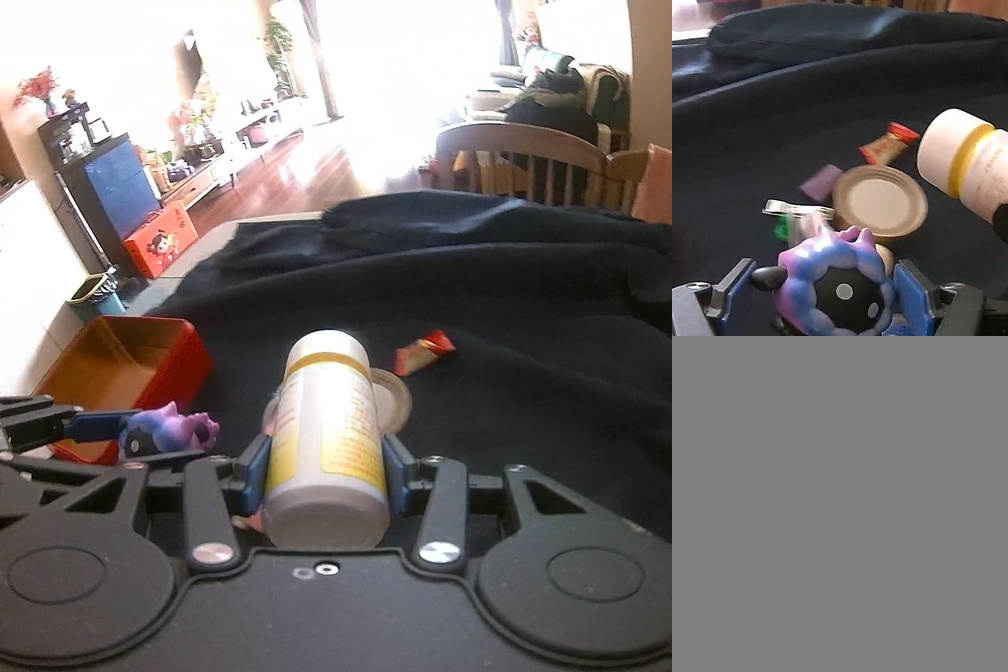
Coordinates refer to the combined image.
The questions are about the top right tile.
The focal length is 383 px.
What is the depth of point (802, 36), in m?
0.468
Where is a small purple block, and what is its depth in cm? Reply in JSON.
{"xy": [820, 182], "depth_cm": 33.8}
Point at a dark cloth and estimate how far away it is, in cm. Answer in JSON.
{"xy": [778, 102], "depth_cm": 38.1}
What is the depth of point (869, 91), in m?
0.415
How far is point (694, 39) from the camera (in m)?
0.508
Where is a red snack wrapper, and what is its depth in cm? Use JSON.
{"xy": [889, 141], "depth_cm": 37.0}
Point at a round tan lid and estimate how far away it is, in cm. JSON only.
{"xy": [881, 204], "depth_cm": 31.8}
